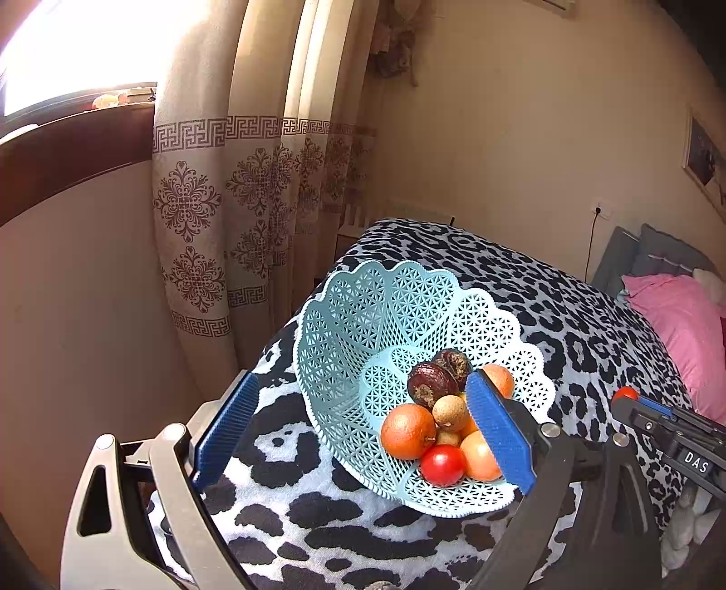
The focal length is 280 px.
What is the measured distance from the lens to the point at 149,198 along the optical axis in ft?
1.30

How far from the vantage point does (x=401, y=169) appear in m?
1.55

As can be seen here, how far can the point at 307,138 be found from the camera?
0.84 meters

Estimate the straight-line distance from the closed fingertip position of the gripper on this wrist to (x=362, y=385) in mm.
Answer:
93

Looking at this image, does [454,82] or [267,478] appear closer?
[267,478]

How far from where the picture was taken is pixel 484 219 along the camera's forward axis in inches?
60.94

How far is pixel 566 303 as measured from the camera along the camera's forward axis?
40.9 centimetres

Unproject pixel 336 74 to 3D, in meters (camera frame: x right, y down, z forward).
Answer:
(-0.087, -0.794, 0.757)

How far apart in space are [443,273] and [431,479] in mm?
188

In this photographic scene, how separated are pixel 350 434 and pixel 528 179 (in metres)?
1.74

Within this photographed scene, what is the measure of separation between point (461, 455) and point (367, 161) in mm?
1661

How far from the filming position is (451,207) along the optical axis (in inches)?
62.27

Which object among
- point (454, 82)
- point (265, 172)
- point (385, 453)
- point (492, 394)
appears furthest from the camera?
point (454, 82)

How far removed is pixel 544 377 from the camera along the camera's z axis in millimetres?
204

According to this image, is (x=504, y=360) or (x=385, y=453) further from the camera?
(x=504, y=360)

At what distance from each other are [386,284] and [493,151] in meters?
1.56

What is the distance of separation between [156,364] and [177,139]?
49.6 centimetres

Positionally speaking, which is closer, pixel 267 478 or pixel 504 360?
pixel 267 478

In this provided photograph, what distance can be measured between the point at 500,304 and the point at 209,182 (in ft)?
1.64

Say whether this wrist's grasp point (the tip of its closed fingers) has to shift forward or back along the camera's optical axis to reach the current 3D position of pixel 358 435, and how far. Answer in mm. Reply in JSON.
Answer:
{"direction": "forward", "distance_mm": 43}

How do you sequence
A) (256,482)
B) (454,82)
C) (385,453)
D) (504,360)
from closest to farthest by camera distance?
(256,482)
(385,453)
(504,360)
(454,82)

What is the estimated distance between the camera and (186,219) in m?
0.42

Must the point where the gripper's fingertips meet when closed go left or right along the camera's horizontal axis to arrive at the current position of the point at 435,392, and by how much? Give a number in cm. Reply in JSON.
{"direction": "right", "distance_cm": 5.5}

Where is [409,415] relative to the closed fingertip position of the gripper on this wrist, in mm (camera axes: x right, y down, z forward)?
(31, 40, 35)

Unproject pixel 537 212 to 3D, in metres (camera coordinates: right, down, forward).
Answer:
(1.084, -0.523, 1.413)

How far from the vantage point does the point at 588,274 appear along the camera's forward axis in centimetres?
144.2

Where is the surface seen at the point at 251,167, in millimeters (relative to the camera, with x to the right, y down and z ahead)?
(-226, -269, 502)
